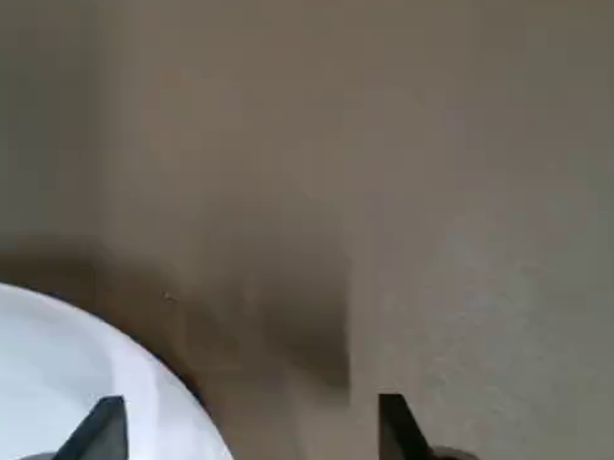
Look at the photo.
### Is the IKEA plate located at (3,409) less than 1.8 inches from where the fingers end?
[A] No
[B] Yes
A

